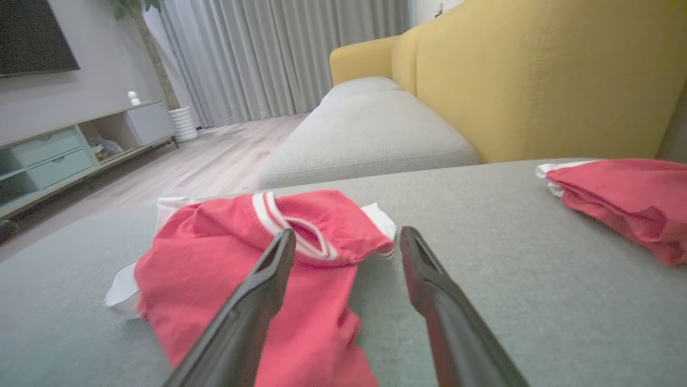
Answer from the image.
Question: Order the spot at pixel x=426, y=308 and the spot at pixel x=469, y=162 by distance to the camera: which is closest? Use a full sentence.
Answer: Between the spot at pixel x=426, y=308 and the spot at pixel x=469, y=162, the one that comes first in depth is the spot at pixel x=426, y=308.

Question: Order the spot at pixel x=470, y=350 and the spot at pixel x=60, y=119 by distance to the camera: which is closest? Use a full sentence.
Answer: Between the spot at pixel x=470, y=350 and the spot at pixel x=60, y=119, the one that comes first in depth is the spot at pixel x=470, y=350.

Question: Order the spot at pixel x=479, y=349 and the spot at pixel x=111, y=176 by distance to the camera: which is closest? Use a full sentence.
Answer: Between the spot at pixel x=479, y=349 and the spot at pixel x=111, y=176, the one that comes first in depth is the spot at pixel x=479, y=349.

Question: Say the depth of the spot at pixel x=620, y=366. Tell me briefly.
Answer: The spot at pixel x=620, y=366 sits 14.3 centimeters from the camera.

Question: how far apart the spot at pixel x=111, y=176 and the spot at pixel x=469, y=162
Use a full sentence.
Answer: The estimated distance from the spot at pixel x=469, y=162 to the spot at pixel x=111, y=176 is 288.8 centimeters.

